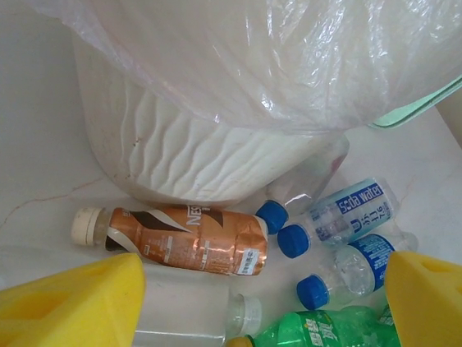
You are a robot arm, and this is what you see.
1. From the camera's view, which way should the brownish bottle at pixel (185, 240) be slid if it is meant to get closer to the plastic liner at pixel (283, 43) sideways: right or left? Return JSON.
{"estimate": "right"}
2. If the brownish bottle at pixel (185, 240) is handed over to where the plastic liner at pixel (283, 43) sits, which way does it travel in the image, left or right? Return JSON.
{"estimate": "right"}
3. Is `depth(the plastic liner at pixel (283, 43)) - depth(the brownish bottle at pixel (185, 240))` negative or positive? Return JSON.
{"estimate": "negative"}
